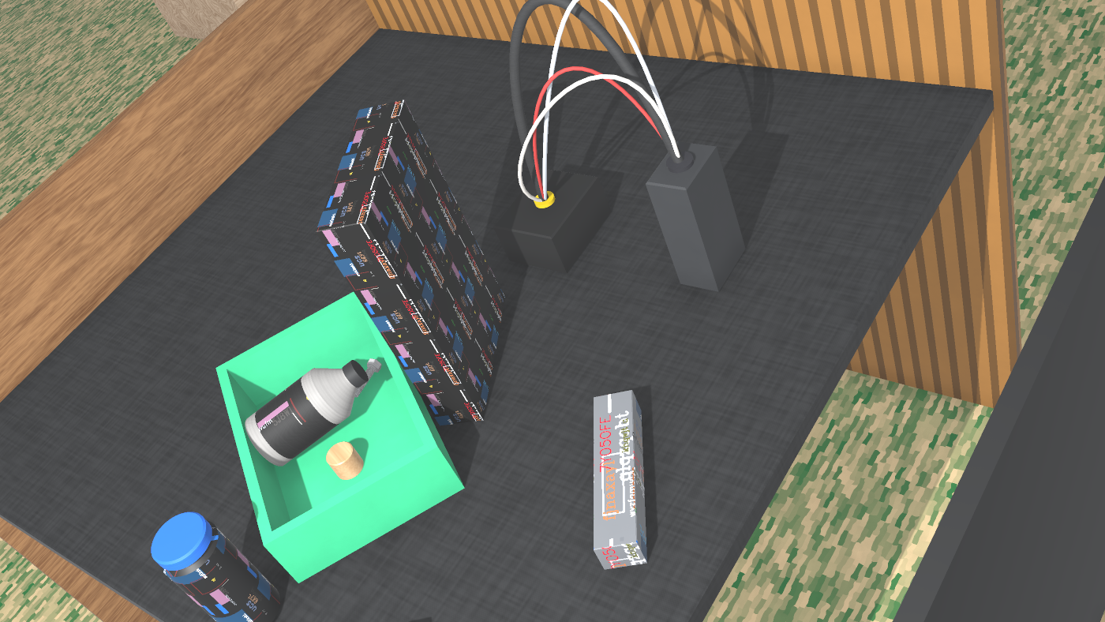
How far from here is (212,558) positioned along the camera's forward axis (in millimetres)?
1069

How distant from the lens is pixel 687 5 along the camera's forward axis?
152.8 cm

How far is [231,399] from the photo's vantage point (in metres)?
1.300

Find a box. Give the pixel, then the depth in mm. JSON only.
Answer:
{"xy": [619, 481], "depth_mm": 1088}

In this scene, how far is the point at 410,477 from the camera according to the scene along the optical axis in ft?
3.791

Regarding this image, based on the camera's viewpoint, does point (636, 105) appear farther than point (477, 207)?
No

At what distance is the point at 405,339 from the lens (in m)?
1.165

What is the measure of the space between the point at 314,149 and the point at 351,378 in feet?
2.051

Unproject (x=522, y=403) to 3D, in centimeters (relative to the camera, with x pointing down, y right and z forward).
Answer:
(10.4, -3.4, 125.2)

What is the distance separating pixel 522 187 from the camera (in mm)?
1325

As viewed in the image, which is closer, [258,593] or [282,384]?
[258,593]

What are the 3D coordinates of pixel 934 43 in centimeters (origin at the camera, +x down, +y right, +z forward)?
(-32.2, 46.0, 134.9)

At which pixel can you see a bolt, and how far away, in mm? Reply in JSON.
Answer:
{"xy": [370, 371], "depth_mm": 1350}

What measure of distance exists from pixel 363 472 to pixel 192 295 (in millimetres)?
505

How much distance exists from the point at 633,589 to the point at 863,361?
3.243 ft

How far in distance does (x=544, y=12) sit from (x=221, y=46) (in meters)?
0.502

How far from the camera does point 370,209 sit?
3.479 feet

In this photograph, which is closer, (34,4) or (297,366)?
(297,366)

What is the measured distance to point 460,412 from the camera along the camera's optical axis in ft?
4.089
